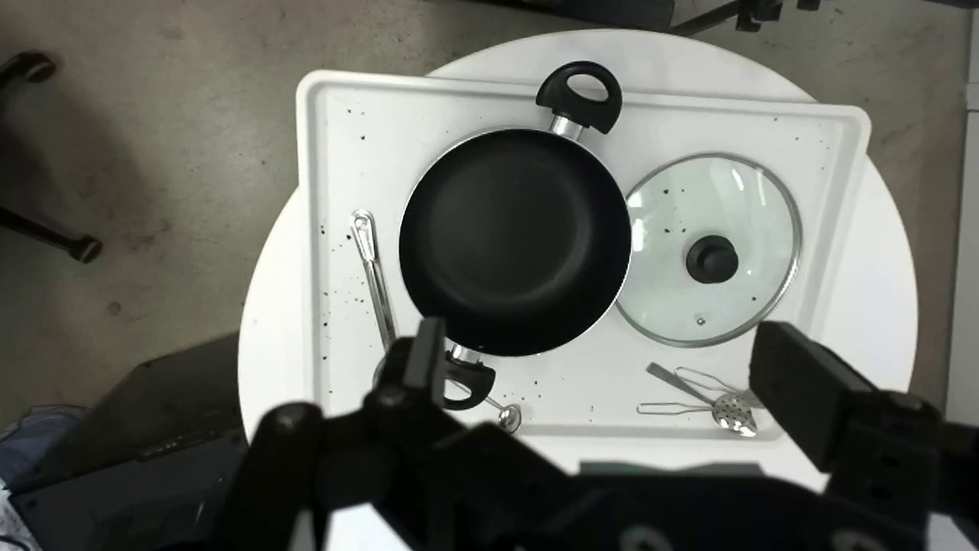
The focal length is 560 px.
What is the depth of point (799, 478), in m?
0.812
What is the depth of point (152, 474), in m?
1.013
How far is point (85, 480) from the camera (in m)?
1.008
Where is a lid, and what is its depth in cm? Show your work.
Location: (712, 205)
Opposite edges: (703, 345), (720, 154)
Span in pixels = √((720 − 703)² + (345 − 154)²) = 192 px
Actual span ≈ 24.7 cm
Distance = focal length × actual span ÷ span in pixels = 560 × 24.7 ÷ 192 = 72.0 cm
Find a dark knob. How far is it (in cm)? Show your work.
Location: (712, 257)
Opposite edges: (712, 236), (712, 283)
Span in pixels = 283 − 236 = 47 px
Actual span ≈ 5.8 cm
Distance = focal length × actual span ÷ span in pixels = 560 × 5.8 ÷ 47 = 69.1 cm
